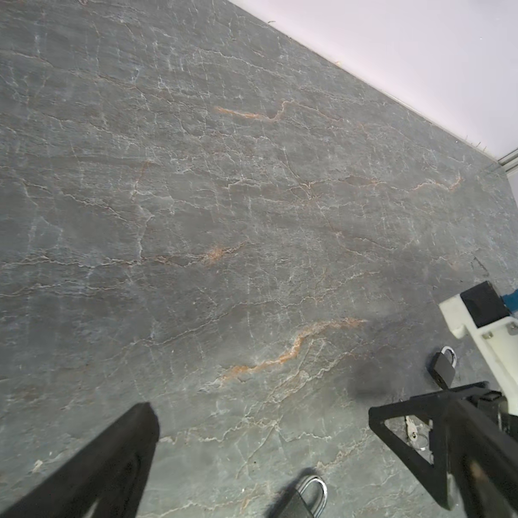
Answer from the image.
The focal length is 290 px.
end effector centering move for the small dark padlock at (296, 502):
right: 0.3 cm / down: 17.6 cm
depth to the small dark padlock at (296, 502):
22.7 cm
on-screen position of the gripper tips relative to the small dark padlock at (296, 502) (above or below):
above
